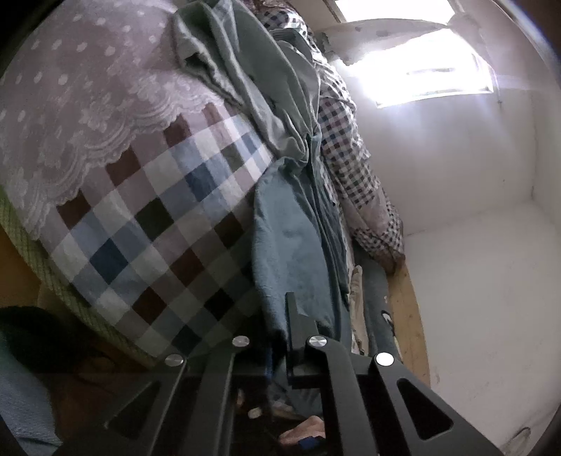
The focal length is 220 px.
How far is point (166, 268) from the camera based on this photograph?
0.507 ft

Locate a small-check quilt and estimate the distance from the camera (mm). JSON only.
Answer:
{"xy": [351, 168], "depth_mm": 953}

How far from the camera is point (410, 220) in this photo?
5.304 ft

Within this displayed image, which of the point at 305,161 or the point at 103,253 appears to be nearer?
the point at 103,253

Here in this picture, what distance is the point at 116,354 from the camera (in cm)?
12.9

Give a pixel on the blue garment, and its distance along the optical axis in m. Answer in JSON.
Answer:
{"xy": [291, 239], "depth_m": 0.278}

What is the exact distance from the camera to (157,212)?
14.2cm

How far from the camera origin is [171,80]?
124mm

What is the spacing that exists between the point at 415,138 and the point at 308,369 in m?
1.685

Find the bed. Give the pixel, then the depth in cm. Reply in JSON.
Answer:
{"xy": [147, 225], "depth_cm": 13.9}

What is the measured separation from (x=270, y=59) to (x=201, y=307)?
0.392 meters

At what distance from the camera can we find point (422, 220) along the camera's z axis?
1.588 metres

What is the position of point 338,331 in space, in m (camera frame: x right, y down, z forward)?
(0.115, 0.163, 0.366)

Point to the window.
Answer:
(431,63)

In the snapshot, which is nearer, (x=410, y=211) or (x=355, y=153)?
(x=355, y=153)

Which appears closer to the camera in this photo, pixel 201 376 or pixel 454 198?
pixel 201 376

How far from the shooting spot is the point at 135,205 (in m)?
0.130

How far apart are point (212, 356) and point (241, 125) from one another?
0.232m

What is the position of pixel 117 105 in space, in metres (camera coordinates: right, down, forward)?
(-0.110, -0.095, 0.096)

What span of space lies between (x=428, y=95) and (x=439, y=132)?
29.1 centimetres

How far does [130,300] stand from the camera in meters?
0.135
